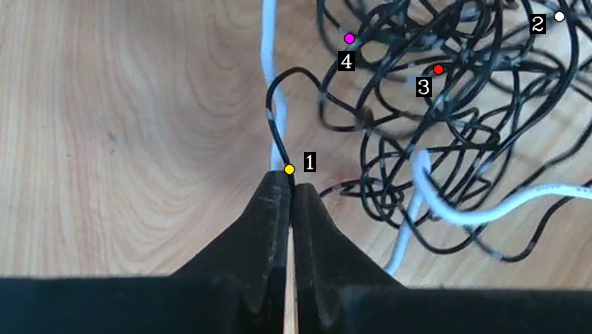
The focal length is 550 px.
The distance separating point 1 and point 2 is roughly 90 mm.
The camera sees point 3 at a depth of 156 mm.
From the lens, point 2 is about 148 mm away.
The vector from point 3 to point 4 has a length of 27 mm.
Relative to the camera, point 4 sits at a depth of 155 mm.
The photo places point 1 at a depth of 178 mm.
